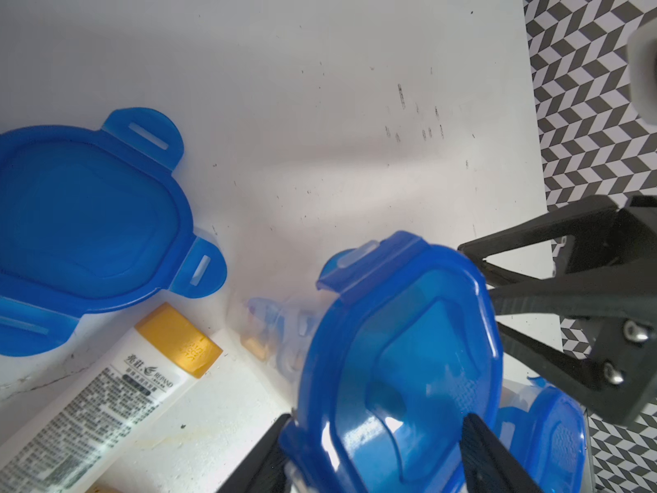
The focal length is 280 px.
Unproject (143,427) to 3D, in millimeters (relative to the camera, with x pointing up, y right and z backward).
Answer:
(-91, -98, -158)

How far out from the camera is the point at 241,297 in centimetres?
20.1

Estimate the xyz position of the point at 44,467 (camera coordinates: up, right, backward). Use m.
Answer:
(-0.094, -0.128, -0.140)

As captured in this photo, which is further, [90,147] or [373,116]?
[373,116]

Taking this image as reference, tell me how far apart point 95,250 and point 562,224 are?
244 mm

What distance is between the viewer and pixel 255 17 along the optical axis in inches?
8.61

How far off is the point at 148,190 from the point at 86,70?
63mm

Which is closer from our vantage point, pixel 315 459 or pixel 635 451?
pixel 315 459

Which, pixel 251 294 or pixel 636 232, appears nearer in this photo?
pixel 636 232

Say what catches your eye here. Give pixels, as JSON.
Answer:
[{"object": "blue four-tab plastic lid", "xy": [400, 362]}]

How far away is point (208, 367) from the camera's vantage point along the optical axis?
17.3cm

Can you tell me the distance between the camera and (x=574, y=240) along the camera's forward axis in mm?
131

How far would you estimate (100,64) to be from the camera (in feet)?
0.572

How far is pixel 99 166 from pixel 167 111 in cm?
4.9

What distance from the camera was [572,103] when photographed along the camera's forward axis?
43.4 centimetres

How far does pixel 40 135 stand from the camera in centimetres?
15.7

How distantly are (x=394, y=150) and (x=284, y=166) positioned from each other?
12.1cm

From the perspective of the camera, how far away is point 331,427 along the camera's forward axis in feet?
0.219
